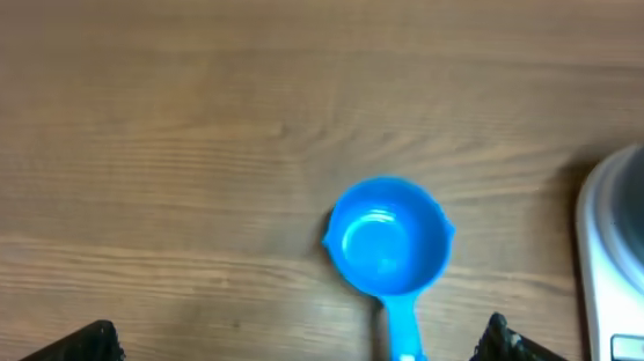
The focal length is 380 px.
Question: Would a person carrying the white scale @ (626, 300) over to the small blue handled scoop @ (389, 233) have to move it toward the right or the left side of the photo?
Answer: Left

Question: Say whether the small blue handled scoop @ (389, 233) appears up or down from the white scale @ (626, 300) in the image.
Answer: Up

